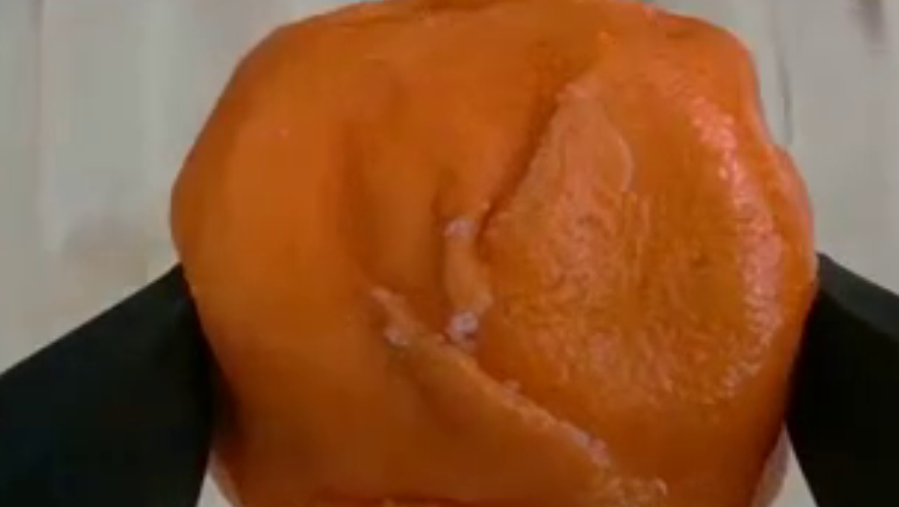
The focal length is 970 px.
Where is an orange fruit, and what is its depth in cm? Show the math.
Location: (493, 210)
Endpoints: (171, 218), (796, 339)
Size in pixels = √((796 − 171)² + (339 − 218)²) = 637 px
True size ≈ 6.1 cm
Depth = focal length × true size ÷ size in pixels = 970 × 6.1 ÷ 637 = 9.3 cm
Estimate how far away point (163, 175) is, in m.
0.302
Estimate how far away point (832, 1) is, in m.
0.281
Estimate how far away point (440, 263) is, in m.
0.087
